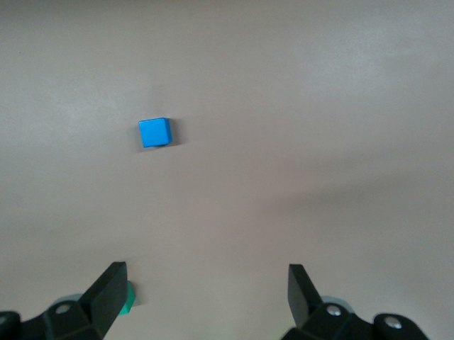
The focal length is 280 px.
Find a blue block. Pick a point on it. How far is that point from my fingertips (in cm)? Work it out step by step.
Where the fingertips would meet: pixel (210, 270), depth: about 16.4 cm
Blue block: pixel (154, 133), depth: about 50.6 cm
Forward = object depth - fingertip depth = 50.6 - 16.4 = 34.2 cm
Right of the fingertips: about -12.5 cm
Down from the fingertips: about -12.9 cm
Distance = sqrt(forward^2 + right^2 + down^2) = sqrt(34.2^2 + (-12.5)^2 + (-12.9)^2) = 38.6 cm
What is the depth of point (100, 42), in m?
0.512
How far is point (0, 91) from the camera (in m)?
0.519
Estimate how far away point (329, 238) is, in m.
0.609
